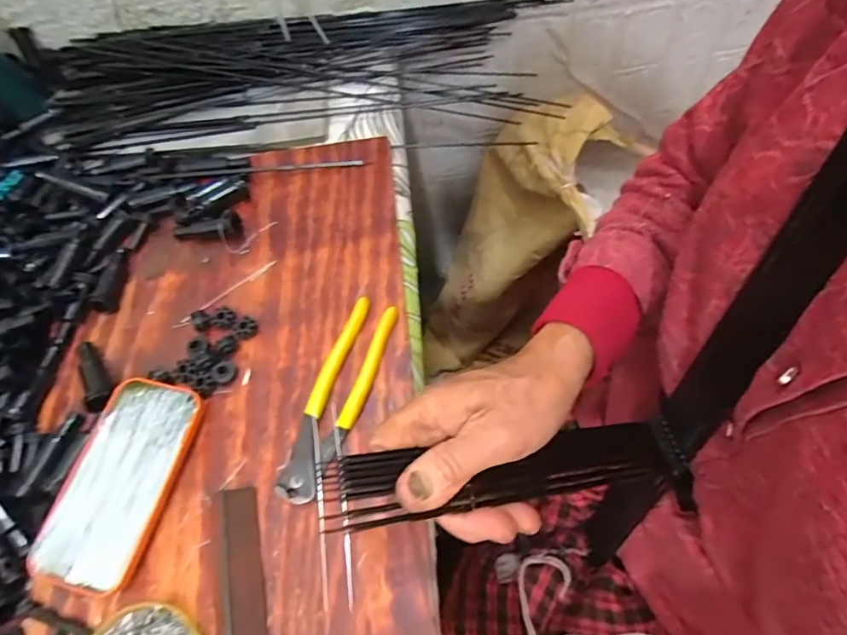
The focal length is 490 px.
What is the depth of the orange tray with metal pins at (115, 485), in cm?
37.0
